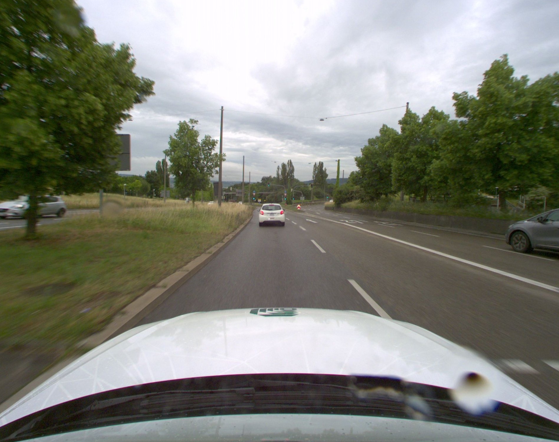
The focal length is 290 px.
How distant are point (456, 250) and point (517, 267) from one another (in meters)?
2.48

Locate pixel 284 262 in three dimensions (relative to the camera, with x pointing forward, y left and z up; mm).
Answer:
(7233, -90, -996)

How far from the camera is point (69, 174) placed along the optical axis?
7.62m

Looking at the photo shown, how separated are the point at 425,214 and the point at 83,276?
24.2m

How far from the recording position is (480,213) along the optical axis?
57.3 feet

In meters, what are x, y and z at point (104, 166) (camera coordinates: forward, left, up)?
(8.41, 5.33, 1.64)

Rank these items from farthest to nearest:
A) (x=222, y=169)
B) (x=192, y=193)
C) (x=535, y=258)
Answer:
1. (x=222, y=169)
2. (x=192, y=193)
3. (x=535, y=258)

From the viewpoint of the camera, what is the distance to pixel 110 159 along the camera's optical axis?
334 inches

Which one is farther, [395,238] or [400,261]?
[395,238]

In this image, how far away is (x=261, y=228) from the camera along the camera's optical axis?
56.7ft

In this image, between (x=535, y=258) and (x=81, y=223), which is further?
(x=81, y=223)

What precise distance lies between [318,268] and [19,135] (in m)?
7.25

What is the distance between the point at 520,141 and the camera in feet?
49.0

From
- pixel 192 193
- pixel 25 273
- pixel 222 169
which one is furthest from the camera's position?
pixel 222 169

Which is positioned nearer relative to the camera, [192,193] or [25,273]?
[25,273]

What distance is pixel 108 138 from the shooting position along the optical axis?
26.2 ft

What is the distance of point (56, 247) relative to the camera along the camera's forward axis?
23.2ft

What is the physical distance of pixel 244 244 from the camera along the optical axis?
10438 millimetres

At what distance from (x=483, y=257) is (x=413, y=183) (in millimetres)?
20051

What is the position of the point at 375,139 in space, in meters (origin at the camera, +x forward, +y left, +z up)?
(37.07, -12.42, 10.58)

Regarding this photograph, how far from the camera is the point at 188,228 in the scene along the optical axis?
12.7 m

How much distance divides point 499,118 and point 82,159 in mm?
18490

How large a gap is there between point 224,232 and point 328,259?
623 cm
